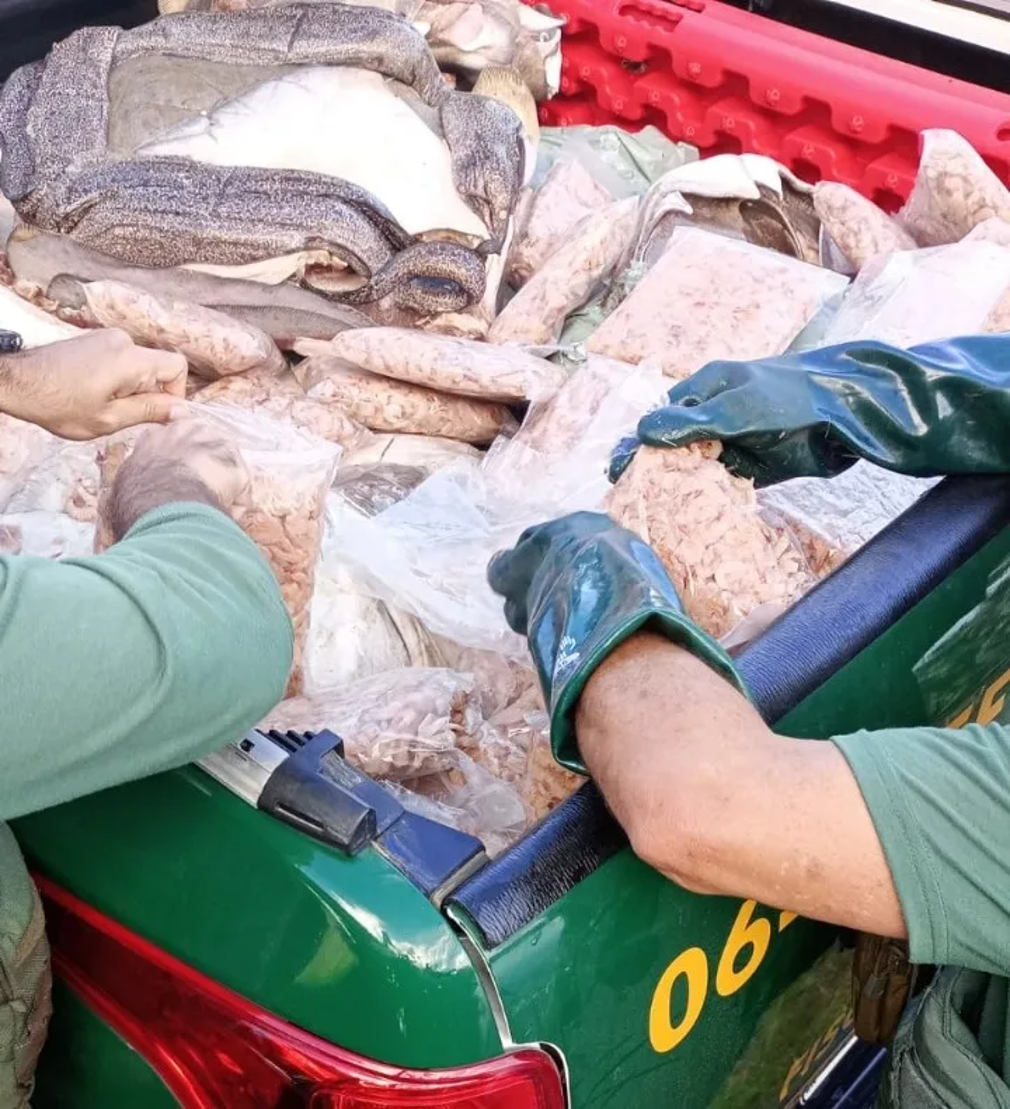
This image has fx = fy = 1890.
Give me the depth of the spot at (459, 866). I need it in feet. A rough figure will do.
4 feet
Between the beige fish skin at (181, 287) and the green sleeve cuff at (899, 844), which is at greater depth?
the beige fish skin
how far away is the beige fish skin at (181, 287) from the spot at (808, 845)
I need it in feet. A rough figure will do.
5 feet
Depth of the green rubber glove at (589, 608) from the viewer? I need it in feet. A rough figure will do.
5 feet
